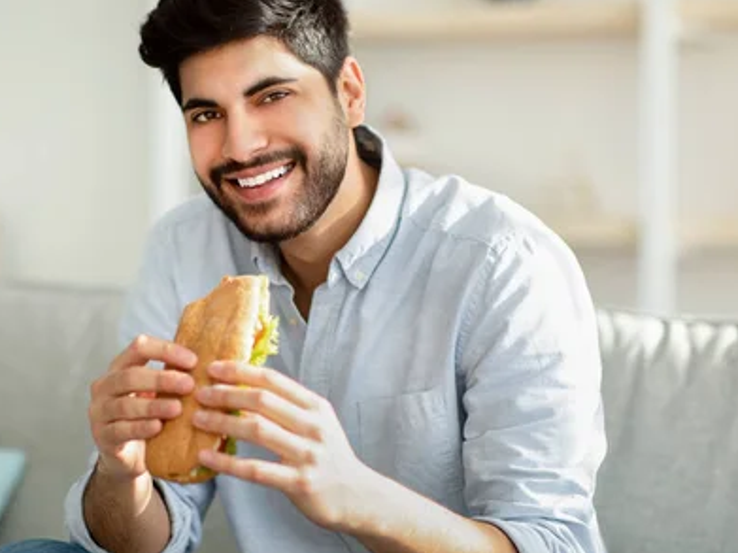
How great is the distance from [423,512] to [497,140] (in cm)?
280

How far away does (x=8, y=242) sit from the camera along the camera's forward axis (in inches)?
171

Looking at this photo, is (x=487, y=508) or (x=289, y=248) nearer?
(x=487, y=508)

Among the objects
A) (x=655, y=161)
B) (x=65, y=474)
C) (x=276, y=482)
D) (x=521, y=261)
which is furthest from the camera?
(x=655, y=161)

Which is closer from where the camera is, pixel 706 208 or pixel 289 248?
pixel 289 248

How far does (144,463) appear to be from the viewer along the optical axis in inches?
61.4

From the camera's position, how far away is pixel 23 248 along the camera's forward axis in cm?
434

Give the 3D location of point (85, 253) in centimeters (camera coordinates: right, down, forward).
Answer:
(-85, -7, 431)

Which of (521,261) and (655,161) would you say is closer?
(521,261)

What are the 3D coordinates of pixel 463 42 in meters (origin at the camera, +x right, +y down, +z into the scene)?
(0.27, -0.67, 4.16)

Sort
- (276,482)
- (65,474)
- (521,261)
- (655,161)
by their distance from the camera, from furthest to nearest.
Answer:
(655,161) → (65,474) → (521,261) → (276,482)

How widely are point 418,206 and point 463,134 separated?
7.83 ft

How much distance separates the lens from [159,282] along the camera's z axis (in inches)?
75.7

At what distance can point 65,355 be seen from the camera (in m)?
2.28

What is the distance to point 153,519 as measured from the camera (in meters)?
1.66

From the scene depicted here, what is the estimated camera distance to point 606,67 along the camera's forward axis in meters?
4.10

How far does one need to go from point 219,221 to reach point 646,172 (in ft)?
6.40

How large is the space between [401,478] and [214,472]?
333 millimetres

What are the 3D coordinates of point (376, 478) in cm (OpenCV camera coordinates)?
(1, 20, 142)

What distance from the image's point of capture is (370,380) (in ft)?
5.68

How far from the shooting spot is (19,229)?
171 inches

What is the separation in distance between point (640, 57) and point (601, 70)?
0.11m

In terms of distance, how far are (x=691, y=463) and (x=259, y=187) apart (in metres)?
0.70
